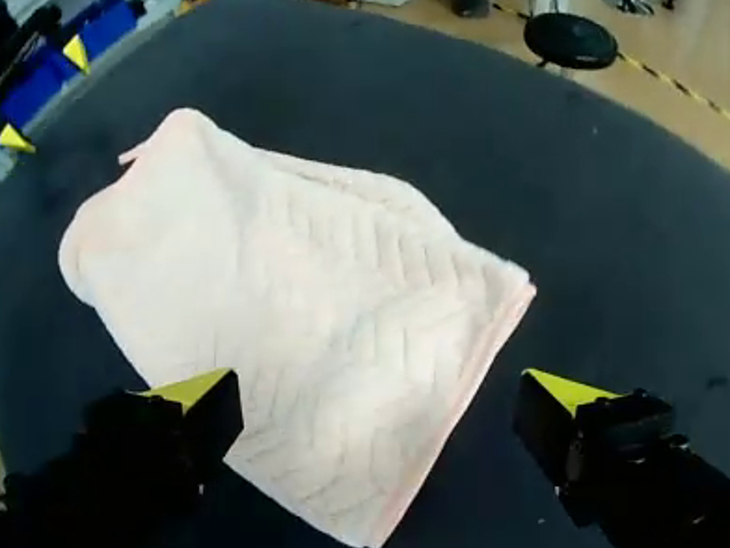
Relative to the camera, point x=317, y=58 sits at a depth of 41.3 centimetres.
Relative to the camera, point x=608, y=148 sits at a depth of 27.3 centimetres.
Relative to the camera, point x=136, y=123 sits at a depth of 42.7 centimetres.
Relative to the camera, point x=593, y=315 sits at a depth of 21.6 centimetres.
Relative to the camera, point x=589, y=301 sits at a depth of 22.1 centimetres.
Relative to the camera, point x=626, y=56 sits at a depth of 128.3 centimetres.
